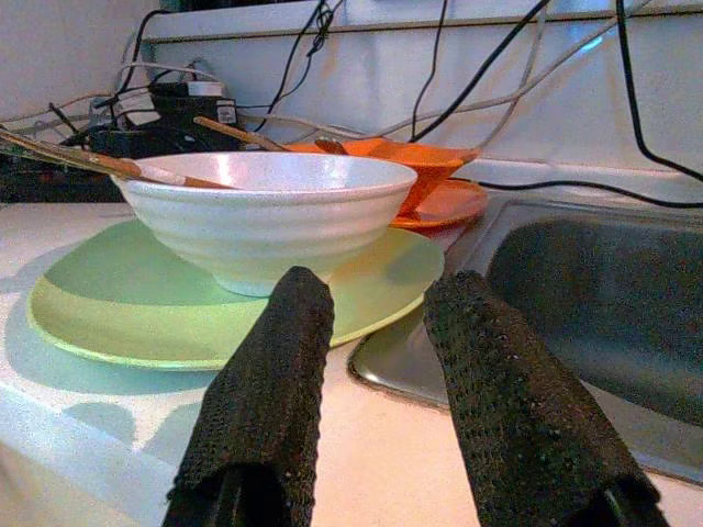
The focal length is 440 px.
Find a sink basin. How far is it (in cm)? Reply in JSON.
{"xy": [616, 251], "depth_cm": 44.6}
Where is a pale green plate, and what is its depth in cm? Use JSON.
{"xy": [121, 301], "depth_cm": 21.8}
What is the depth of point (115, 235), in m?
0.289
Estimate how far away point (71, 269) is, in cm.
24.6
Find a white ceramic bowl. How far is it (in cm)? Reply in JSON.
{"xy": [311, 211], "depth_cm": 18.7}
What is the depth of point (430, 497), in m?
0.130
